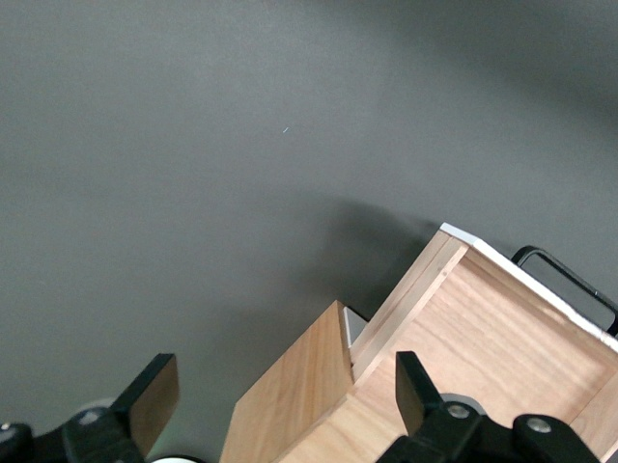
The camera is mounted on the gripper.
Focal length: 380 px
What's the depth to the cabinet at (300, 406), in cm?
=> 42.8 cm
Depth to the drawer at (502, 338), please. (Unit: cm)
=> 45.6 cm
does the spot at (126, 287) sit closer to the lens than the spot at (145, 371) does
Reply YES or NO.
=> NO
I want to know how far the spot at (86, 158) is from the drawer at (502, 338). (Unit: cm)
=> 58.8 cm
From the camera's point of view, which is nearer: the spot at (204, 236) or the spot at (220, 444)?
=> the spot at (204, 236)
